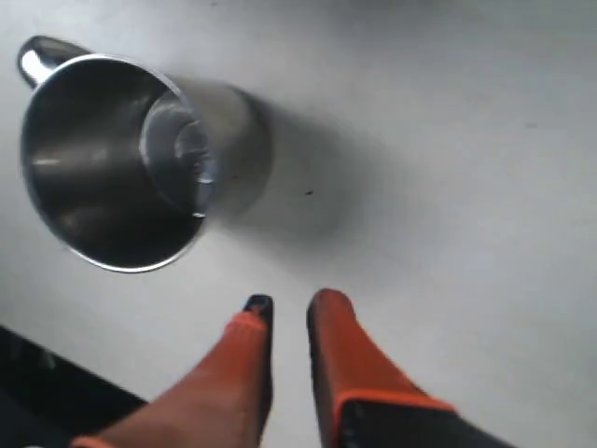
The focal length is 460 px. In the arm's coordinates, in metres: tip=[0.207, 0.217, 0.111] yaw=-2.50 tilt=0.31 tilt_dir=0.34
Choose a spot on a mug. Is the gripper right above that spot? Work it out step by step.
Mug: pixel (121, 162)
Spot straight below the gripper: (363, 209)
Error right in the image ~ -0.119 m
Error up in the image ~ 0.020 m
Image right, in the arm's axes = (cos(yaw), sin(yaw)) = (cos(-2.50), sin(-2.50)) = (-0.801, -0.598)
Image up, in the arm's axes = (-sin(yaw), cos(yaw)) = (0.598, -0.801)
Move = error right * image right + error up * image up = -0.119 * (-0.801, -0.598) + 0.020 * (0.598, -0.801) = (0.107, 0.055) m
Target = tip + move = (0.207, 0.217) + (0.107, 0.055) = (0.314, 0.272) m
Length of the move = sqrt(0.107**2 + 0.055**2) = 0.120 m
Lined up (within 0.02 m)? 0.120 >= 0.02, so no
